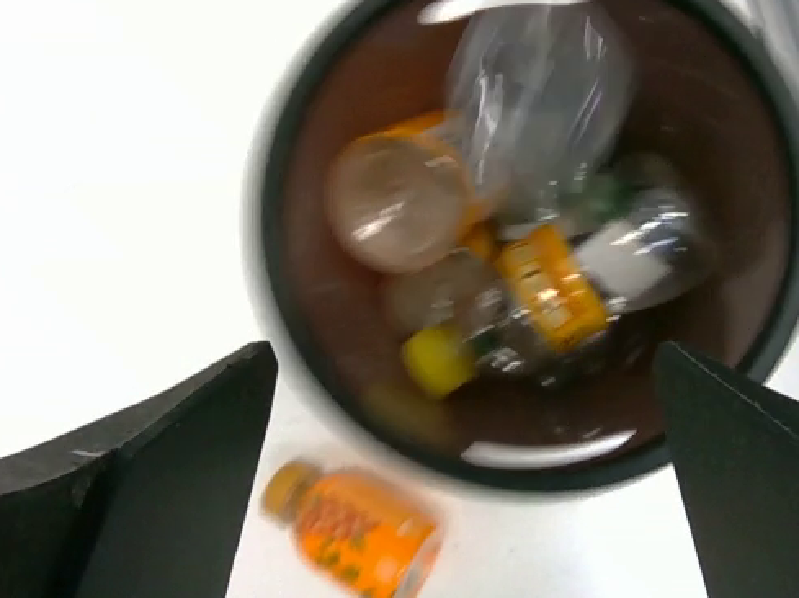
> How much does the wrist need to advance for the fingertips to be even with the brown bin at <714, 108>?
I'd say 12.4 cm.
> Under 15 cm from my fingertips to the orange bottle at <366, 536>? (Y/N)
N
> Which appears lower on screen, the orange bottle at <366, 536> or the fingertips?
The orange bottle at <366, 536> is lower in the picture.
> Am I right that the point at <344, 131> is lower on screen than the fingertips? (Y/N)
N.
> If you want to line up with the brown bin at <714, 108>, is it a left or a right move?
Confirmed: right.
